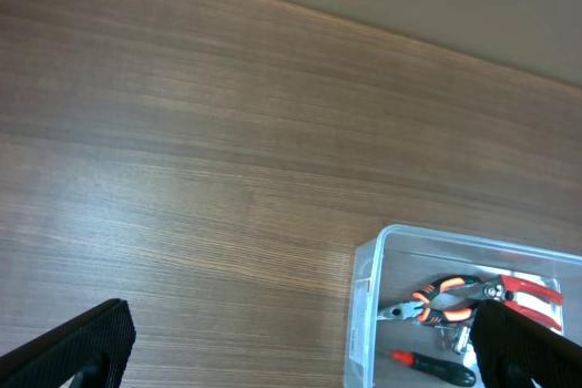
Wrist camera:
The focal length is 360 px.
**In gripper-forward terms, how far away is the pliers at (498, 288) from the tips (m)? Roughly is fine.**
Approx. 0.27 metres

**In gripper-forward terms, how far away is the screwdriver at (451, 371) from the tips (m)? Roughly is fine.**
Approx. 0.20 metres

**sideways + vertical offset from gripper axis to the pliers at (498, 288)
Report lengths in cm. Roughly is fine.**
Right: 23 centimetres, down: 23 centimetres

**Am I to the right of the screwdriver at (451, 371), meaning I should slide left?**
Nope

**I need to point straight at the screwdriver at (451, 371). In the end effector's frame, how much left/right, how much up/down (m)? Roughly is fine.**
Right: 0.16 metres, down: 0.29 metres

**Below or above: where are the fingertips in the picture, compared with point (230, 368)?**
Above

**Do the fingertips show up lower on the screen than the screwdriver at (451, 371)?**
Nope

